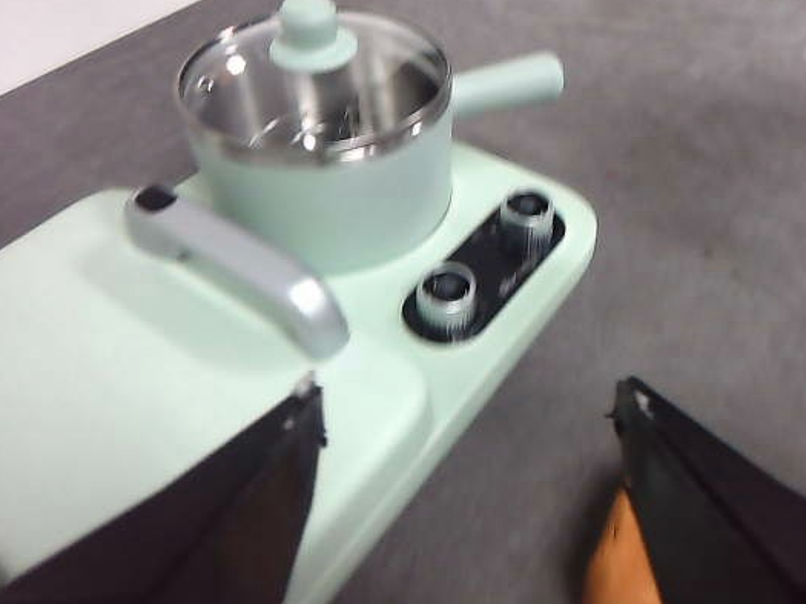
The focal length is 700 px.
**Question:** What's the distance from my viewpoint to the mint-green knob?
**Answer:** 0.381 meters.

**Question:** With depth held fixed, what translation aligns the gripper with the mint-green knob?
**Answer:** 0.087 meters to the left, 0.036 meters up.

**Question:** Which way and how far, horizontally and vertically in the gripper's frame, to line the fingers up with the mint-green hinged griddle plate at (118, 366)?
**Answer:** 0.165 meters to the left, 0.101 meters down.

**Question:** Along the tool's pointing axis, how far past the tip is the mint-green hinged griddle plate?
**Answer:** 0.180 meters.

